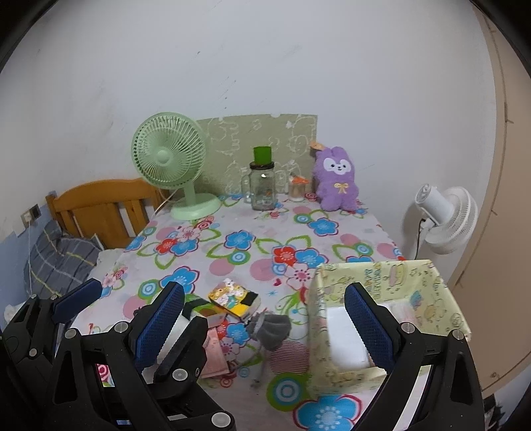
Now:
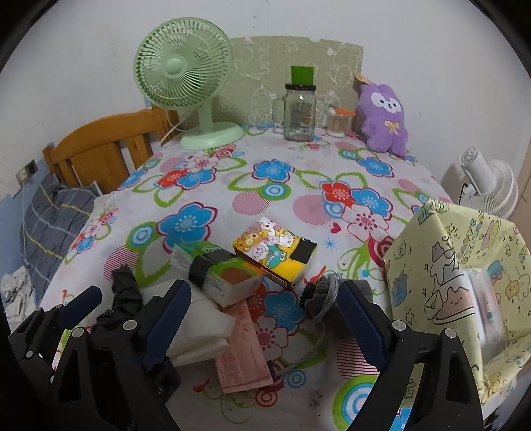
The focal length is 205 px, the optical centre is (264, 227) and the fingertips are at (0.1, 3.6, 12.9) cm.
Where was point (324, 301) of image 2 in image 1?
[255, 326]
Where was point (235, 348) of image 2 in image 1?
[207, 353]
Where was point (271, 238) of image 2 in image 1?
[231, 291]
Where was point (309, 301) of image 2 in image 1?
[247, 326]
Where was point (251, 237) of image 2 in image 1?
[218, 291]
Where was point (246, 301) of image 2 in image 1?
[215, 328]
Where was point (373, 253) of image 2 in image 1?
[302, 297]
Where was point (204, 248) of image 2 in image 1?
[190, 298]
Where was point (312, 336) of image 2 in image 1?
[254, 348]
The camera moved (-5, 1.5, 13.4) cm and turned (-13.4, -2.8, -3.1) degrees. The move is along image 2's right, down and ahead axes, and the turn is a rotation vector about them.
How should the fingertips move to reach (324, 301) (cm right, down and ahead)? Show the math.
Same point in image 1: (255, 326)
Lens distortion: too large to triangulate
Estimated depth ≈ 14.2 cm
Right of the camera ≈ 4.6 cm
Down from the camera ≈ 5.5 cm
Offset = (right, down, depth) − fingertips = (4.6, 5.5, 14.2) − (0.1, 3.6, 12.9) = (4.5, 1.9, 1.3) cm
Between the fingers? no
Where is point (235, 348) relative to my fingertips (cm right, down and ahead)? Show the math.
Same point in image 1: (207, 353)
Lens distortion: too large to triangulate
Estimated depth ≈ 14.2 cm
Right of the camera ≈ -2.3 cm
Down from the camera ≈ 9.7 cm
Offset = (right, down, depth) − fingertips = (-2.3, 9.7, 14.2) − (0.1, 3.6, 12.9) = (-2.4, 6.1, 1.3) cm
Between the fingers? no
